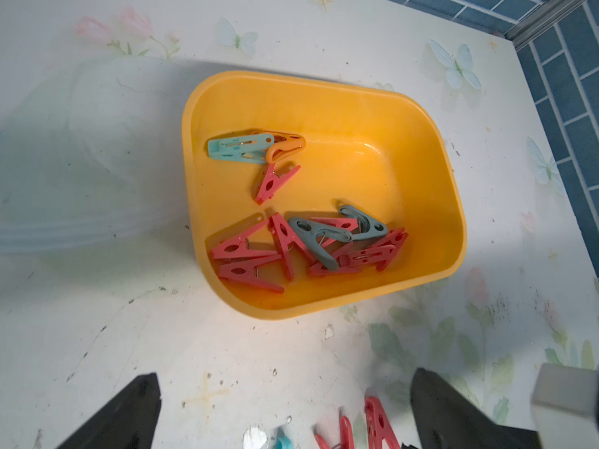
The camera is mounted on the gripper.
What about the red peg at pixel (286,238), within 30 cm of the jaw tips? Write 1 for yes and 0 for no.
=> 1
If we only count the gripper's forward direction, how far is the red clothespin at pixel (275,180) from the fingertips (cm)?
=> 17.7 cm
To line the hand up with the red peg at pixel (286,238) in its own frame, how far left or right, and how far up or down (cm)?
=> right by 0.2 cm / down by 3.4 cm
